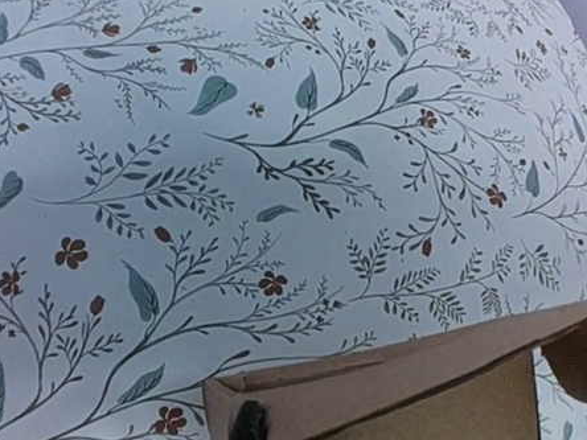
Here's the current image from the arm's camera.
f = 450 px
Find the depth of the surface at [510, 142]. 32.9 cm
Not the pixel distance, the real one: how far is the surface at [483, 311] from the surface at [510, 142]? 14.1 cm
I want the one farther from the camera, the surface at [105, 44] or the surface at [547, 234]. the surface at [547, 234]
